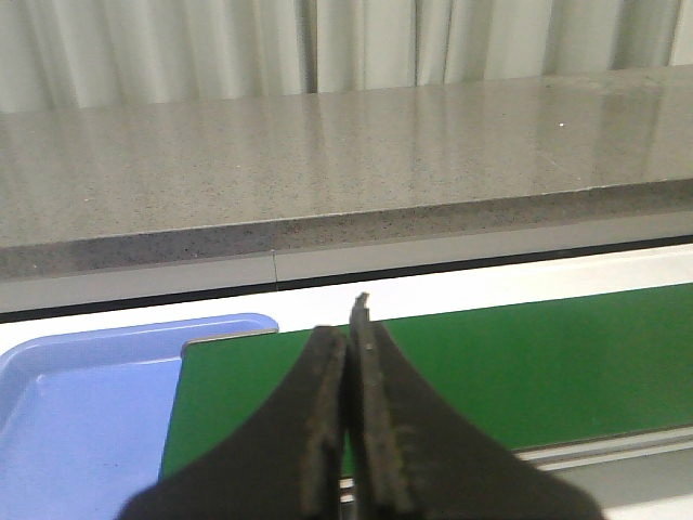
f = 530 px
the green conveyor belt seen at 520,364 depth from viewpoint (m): 0.411
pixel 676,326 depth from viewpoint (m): 0.448
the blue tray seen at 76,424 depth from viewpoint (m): 0.467
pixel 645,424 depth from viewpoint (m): 0.355
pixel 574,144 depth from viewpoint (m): 0.766
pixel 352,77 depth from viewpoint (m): 1.091
